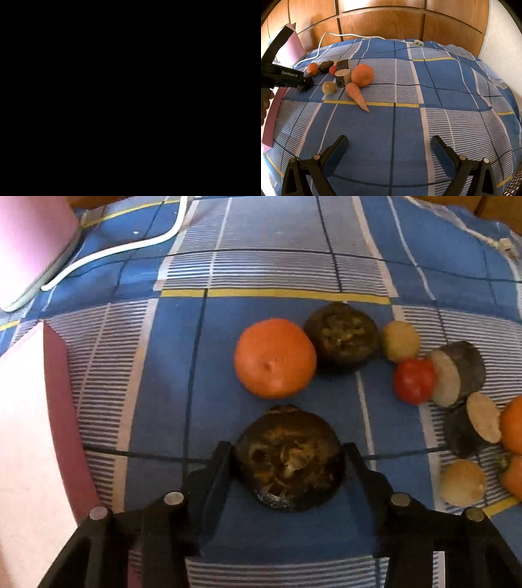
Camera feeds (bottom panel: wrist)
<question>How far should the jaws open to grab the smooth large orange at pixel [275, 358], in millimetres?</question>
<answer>roughly 38 mm</answer>
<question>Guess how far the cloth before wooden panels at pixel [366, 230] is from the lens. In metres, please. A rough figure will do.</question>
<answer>roughly 0.21 m</answer>
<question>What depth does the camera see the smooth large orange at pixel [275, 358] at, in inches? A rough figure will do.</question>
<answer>roughly 4 in</answer>
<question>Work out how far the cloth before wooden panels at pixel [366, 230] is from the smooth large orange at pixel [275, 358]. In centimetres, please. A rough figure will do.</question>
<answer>roughly 18 cm</answer>
